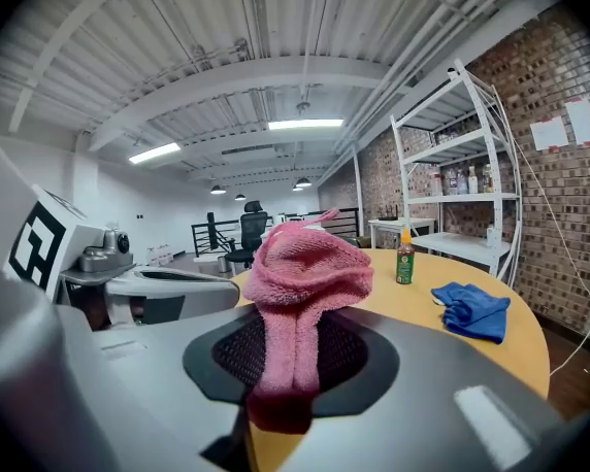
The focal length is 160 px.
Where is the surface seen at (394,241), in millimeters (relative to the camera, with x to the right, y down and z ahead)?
(1805, 122, 2552)

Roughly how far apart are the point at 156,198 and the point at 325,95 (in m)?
5.032

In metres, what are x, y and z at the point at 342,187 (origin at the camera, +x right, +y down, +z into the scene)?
(1.561, -1.582, 4.777)

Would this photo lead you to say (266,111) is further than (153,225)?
No

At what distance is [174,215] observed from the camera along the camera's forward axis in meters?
4.407

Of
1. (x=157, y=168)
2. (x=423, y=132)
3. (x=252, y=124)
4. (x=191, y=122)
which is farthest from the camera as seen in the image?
(x=157, y=168)

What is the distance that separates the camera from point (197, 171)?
15.839 ft

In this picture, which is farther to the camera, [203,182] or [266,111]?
[203,182]

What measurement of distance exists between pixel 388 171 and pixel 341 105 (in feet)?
5.114

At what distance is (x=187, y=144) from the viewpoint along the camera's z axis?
3.068m

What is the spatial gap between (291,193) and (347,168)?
2.104 meters

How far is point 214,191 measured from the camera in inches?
185.51

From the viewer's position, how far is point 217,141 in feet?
10.179

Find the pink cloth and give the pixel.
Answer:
(303, 269)

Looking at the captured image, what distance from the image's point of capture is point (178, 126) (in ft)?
7.449

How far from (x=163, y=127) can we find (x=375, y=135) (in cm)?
428.9

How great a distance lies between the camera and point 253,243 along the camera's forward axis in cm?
231.4

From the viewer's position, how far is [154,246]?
3.515 meters
